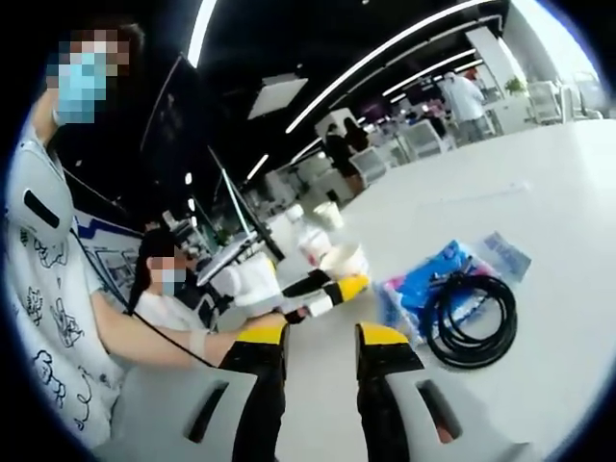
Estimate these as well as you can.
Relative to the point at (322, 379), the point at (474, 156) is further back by 34.2 centimetres.
